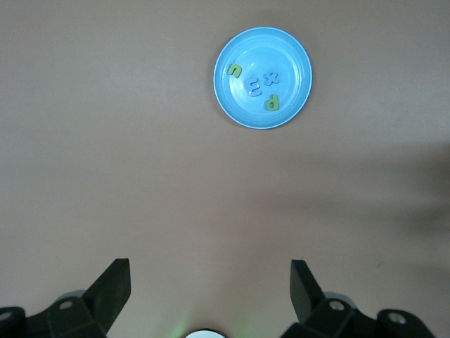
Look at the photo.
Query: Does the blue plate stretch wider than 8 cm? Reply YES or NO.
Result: YES
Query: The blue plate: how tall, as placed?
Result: 2.1 cm
